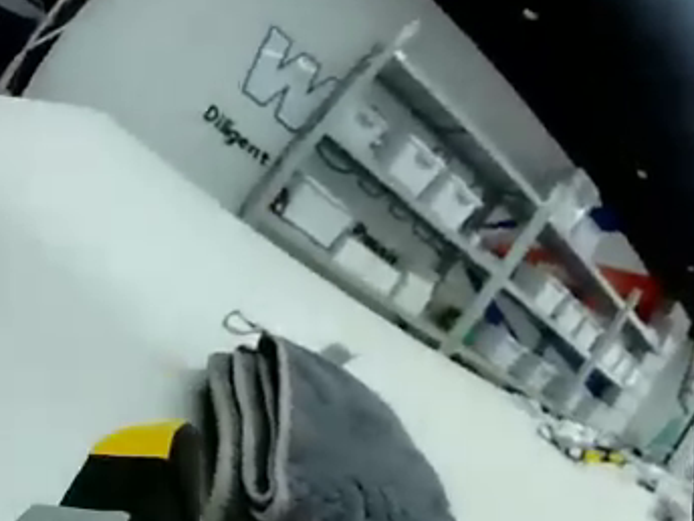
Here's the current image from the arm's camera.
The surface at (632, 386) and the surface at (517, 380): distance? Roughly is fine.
2.3m

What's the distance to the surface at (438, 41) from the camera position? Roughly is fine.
2.9m

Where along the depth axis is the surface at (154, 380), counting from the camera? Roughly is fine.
0.3m

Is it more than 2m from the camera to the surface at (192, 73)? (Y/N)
Y

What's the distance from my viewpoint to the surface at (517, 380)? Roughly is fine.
3.4m

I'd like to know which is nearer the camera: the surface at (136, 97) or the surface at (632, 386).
the surface at (136, 97)

